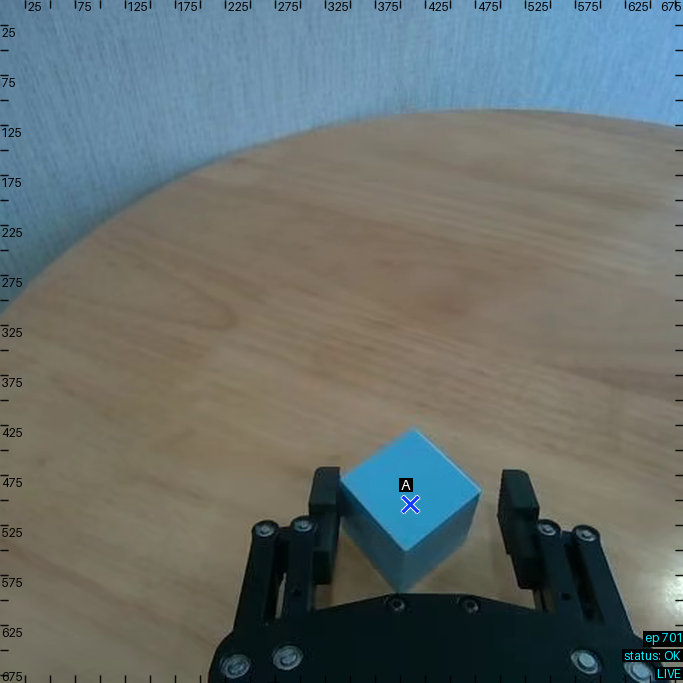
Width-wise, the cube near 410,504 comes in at 1.6 inches.
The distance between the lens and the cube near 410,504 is 6.2 inches.
